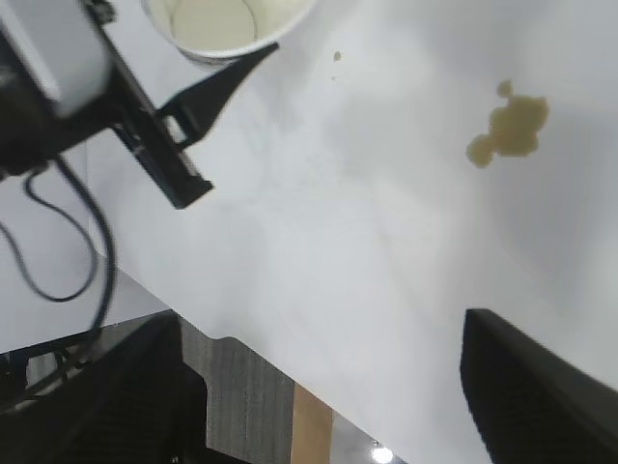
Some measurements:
Prompt: Which one's further back, point (x=593, y=255) or point (x=438, y=360)? Answer in a sentence.
Response: I'd go with point (x=438, y=360).

Prompt: What distance separates point (x=135, y=52) from the camera? Report lengths in centimetres. Tell me briefly.
Response: About 61.8 cm.

Prompt: How far off is point (x=474, y=348) from whoever took this picture? Report lengths in centimetres. Tell me briefly.
Response: 11.0 cm.

Prompt: Measure point (x=135, y=52) to point (x=520, y=210), straight line. Report lengths in centimetres. Answer in a sentence.
Response: My estimate is 51.0 cm.

Prompt: Work out how far point (x=509, y=219) is from the camera's viewpoint. Report lengths in centimetres. Answer in a sentence.
Response: The camera is 30.6 cm from point (x=509, y=219).

